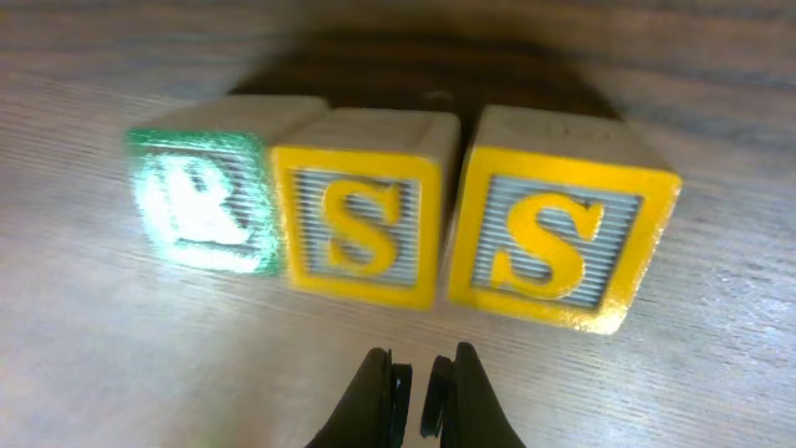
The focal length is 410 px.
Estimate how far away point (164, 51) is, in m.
0.098
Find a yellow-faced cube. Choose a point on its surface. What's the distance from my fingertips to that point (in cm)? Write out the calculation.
Where the fingertips would meet: at (393, 371), depth ≈ 9.5 cm
Yellow-faced cube: at (567, 194), depth ≈ 6.0 cm
Forward = object depth − fingertip depth = 6.0 − 9.5 = -3.5 cm
Right of the fingertips ≈ 2.6 cm
Down from the fingertips ≈ -3.9 cm
Distance = √(forward² + right² + down²) = √((-3.5)² + 2.6² + (-3.9)²) = 5.8 cm
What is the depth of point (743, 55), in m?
0.071
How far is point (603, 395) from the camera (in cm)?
11.5
